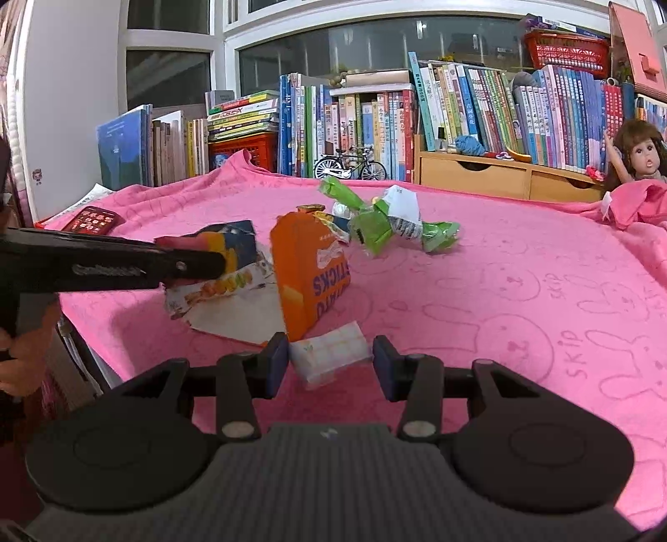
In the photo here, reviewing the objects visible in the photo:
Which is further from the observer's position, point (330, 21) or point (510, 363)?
point (330, 21)

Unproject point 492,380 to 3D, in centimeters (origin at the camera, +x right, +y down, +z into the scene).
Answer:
(4.4, 3.1, 7.1)

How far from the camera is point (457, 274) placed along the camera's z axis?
277 millimetres

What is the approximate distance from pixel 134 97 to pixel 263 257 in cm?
89.3

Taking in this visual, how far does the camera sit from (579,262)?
28.2 cm

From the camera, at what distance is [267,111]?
0.722m

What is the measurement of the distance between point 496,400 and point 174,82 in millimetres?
1164

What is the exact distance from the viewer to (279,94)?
0.712 m

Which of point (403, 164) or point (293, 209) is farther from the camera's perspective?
point (403, 164)

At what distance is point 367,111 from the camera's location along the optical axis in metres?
0.680

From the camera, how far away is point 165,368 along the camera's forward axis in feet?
0.255

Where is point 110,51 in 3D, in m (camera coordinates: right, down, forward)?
(-0.631, -0.614, 0.559)

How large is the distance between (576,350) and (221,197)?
2.209ft

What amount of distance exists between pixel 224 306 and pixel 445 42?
3.127 ft

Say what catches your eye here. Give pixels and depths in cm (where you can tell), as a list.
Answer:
- model bicycle (350, 165): 72.4 cm
- red phone (94, 219): 43.0 cm
- pink cloth (500, 292): 24.3 cm
- orange snack box (308, 271)

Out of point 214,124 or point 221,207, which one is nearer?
point 221,207

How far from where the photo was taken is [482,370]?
7.9cm

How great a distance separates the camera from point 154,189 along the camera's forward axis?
1.926 feet
